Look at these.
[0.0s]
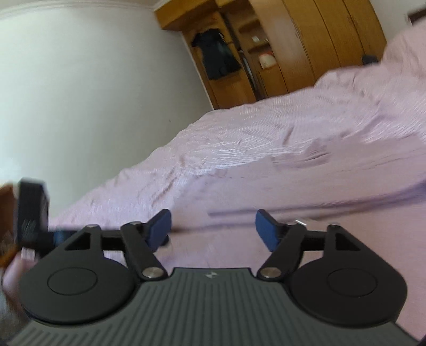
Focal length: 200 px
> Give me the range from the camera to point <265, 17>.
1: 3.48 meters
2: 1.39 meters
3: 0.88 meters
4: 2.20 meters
4
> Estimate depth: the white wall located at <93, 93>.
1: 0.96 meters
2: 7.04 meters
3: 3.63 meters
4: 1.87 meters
4
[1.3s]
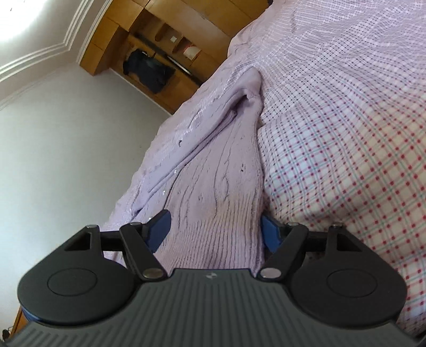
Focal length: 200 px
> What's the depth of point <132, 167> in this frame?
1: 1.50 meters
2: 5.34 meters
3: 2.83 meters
3
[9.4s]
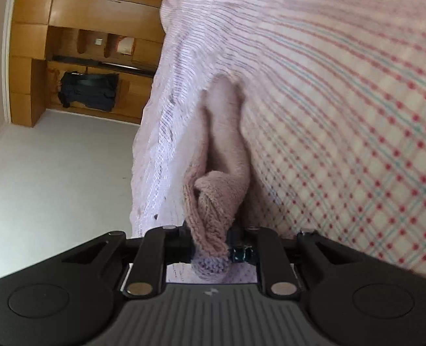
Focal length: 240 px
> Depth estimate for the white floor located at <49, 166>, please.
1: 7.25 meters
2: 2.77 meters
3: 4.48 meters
2
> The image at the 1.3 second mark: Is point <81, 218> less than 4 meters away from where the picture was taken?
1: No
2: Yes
2
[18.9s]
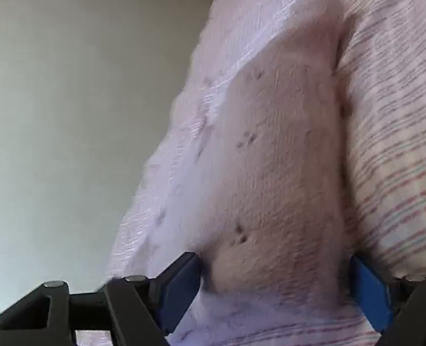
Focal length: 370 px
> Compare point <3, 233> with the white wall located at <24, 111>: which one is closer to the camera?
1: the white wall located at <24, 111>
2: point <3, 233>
2
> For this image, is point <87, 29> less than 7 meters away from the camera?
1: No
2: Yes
2
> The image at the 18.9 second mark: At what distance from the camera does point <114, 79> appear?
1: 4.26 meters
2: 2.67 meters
2
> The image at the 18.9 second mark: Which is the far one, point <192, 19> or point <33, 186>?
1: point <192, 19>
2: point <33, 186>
1
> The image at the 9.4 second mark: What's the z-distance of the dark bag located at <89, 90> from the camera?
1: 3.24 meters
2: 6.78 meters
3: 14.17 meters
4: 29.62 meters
1
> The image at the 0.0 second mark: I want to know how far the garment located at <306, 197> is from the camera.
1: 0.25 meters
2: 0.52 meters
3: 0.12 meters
1
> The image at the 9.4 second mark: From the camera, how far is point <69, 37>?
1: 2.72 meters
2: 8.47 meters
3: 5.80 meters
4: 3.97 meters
1
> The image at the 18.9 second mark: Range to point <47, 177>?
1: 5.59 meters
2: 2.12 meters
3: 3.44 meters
2
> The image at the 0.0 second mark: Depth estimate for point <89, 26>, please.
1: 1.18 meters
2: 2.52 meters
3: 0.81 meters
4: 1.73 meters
4
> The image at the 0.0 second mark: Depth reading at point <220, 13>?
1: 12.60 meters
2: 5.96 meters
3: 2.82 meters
3
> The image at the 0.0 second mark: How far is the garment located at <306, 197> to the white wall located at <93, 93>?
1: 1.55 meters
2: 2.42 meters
2
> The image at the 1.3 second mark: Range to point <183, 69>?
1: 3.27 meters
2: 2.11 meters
1
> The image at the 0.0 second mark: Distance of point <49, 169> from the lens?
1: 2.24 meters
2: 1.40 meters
2
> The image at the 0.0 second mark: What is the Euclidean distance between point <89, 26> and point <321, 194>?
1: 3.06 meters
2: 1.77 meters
1
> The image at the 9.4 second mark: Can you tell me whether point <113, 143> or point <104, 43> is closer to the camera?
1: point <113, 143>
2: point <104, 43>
2
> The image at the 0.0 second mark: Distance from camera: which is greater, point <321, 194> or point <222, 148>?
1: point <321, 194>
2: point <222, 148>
2
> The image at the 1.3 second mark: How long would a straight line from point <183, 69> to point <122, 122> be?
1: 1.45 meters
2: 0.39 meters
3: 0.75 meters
1
